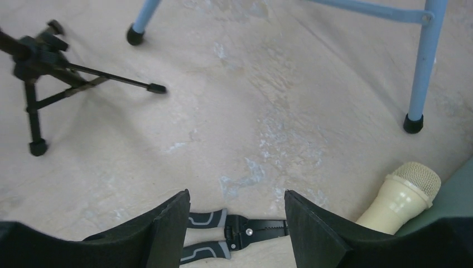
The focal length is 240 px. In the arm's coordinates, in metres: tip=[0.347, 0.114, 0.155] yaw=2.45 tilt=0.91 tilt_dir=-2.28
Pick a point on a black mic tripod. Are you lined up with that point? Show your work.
Black mic tripod: at (40, 60)
Going straight down, the gripper lands at: (235, 188)
Offset right in the picture: about -0.174 m
Offset up in the picture: about 0.117 m
Picture right, in the arm's axes = (cos(yaw), sin(yaw)) = (cos(2.45), sin(2.45)) = (-0.770, 0.638)
Picture up, in the arm's axes = (-sin(yaw), cos(yaw)) = (-0.638, -0.770)
Move = offset right * picture right + offset up * picture up = -0.174 * (-0.770, 0.638) + 0.117 * (-0.638, -0.770) = (0.059, -0.201) m
Goal = tip + move = (0.347, 0.114) + (0.059, -0.201) = (0.406, -0.087) m
Length of the move = sqrt(0.059^2 + (-0.201)^2) = 0.209 m
Lined up (within 0.02 m)? 0.209 >= 0.02, so no
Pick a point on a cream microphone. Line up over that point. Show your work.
Cream microphone: at (409, 189)
Going straight down, the gripper lands at: (235, 188)
Offset right in the picture: about 0.182 m
Offset up in the picture: about -0.003 m
Picture right, in the arm's axes = (cos(yaw), sin(yaw)) = (cos(2.45), sin(2.45)) = (-0.770, 0.638)
Picture up, in the arm's axes = (-sin(yaw), cos(yaw)) = (-0.638, -0.770)
Move = offset right * picture right + offset up * picture up = 0.182 * (-0.770, 0.638) + (-0.003) * (-0.638, -0.770) = (-0.138, 0.118) m
Goal = tip + move = (0.347, 0.114) + (-0.138, 0.118) = (0.209, 0.232) m
Length of the move = sqrt((-0.138)^2 + 0.118^2) = 0.182 m
Lined up already (within 0.02 m)? 0.182 >= 0.02, so no
